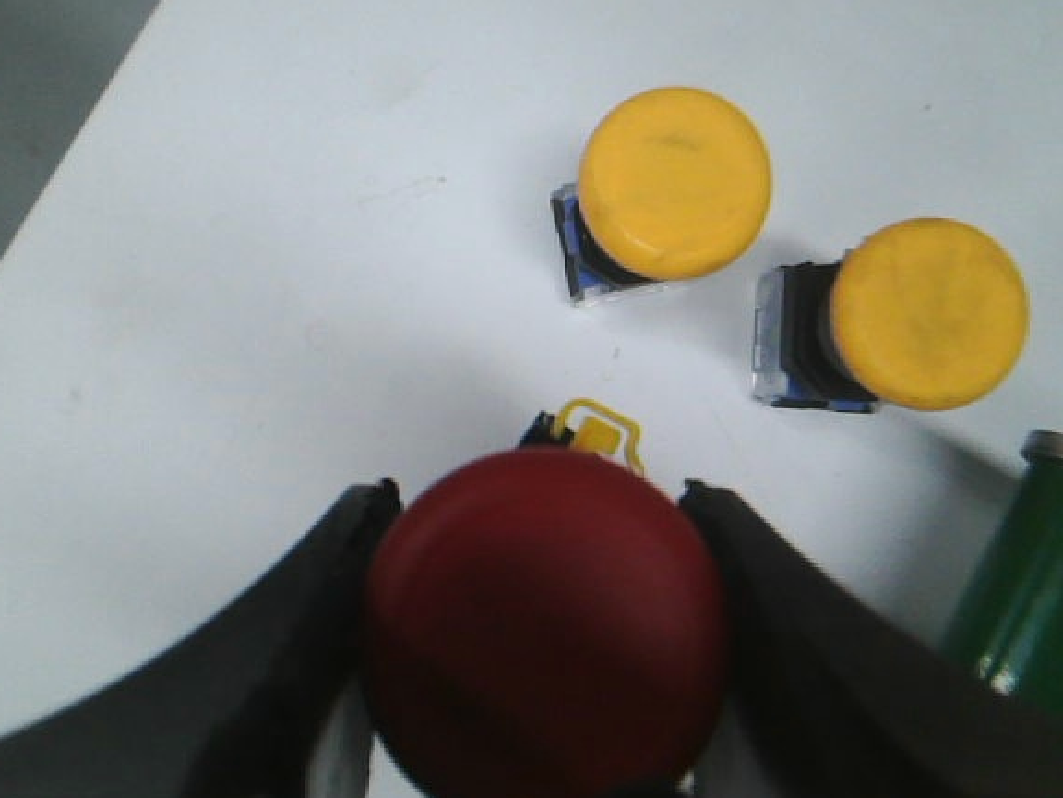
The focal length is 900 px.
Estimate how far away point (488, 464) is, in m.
0.104
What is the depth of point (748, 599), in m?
0.097
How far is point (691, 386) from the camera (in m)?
0.251
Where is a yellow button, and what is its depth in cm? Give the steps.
Position in the image: (672, 187)
Edge pixels: (578, 182), (770, 182)
Size in pixels = 770 − 578 = 192 px
Real size ≈ 3.8 cm
Depth = focal length × real size ÷ size in pixels = 900 × 3.8 ÷ 192 = 17.8 cm
